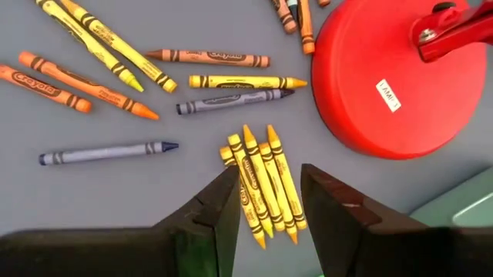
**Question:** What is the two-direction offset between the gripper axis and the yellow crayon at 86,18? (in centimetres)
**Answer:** Left 11.8 centimetres and up 7.2 centimetres.

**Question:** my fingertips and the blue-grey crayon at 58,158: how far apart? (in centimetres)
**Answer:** ~15.2 centimetres.

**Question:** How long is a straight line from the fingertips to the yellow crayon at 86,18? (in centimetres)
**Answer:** ~16.4 centimetres.

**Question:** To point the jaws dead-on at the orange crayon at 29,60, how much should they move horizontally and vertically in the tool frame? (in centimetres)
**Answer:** Left 15.2 centimetres and up 4.7 centimetres.

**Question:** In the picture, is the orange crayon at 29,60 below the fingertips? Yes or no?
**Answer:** No.

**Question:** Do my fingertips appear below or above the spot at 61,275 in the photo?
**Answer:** Above.

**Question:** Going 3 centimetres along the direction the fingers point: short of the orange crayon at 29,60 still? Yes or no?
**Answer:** Yes.

